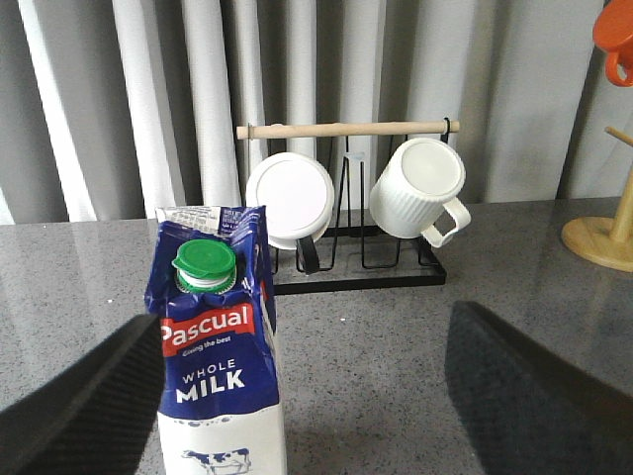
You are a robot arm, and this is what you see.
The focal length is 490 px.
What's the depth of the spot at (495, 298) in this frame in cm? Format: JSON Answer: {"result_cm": 54.9}
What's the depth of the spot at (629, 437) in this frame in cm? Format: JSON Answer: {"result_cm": 6.1}
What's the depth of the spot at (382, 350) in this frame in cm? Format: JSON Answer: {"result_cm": 46.6}
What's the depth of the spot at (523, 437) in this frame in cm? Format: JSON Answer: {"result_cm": 8.1}
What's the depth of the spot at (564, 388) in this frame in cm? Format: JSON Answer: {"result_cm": 7.6}
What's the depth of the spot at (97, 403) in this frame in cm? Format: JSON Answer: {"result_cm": 7.9}
